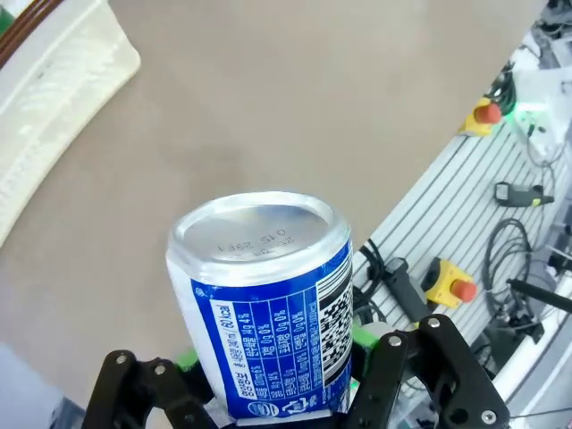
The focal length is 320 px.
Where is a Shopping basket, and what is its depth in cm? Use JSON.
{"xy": [54, 107], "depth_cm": 20.4}
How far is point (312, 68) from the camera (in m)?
0.35
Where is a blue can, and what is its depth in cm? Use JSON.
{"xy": [269, 305], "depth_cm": 8.1}
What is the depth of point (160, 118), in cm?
31.7
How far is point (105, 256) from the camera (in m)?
0.33
